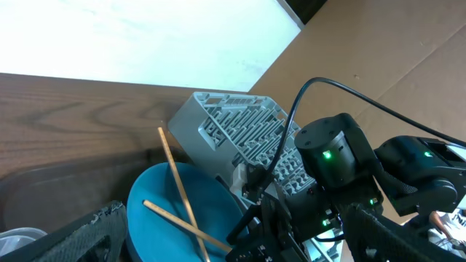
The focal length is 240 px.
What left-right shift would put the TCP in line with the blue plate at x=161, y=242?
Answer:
For the blue plate at x=161, y=242: 103 mm to the left.
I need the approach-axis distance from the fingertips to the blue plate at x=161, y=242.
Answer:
157 mm along the approach axis.
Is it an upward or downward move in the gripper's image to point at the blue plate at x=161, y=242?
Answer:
Move down in the image.
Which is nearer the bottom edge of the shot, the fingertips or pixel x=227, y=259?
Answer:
Pixel x=227, y=259 is closer to the bottom edge than the fingertips.
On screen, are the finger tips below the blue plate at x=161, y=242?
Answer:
No.
